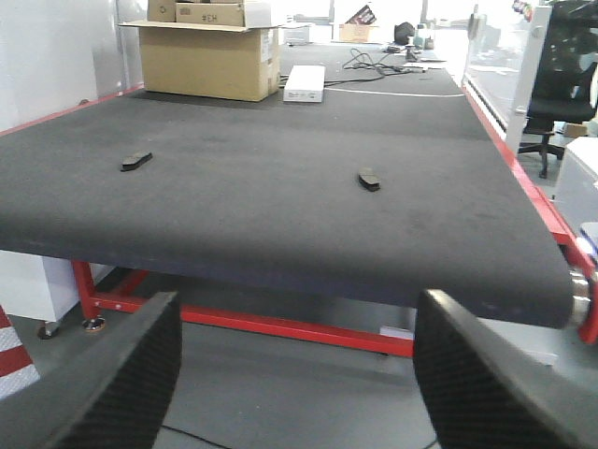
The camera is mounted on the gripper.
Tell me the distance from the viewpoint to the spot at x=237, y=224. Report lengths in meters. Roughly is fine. 0.79 m.
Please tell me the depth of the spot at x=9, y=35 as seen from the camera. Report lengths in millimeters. 1288 mm.
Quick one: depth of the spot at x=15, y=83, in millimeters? 1335 mm.
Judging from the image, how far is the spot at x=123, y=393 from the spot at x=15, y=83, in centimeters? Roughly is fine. 152 cm.
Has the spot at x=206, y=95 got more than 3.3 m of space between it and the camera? No.
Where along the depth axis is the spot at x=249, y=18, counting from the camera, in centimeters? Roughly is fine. 148 cm.
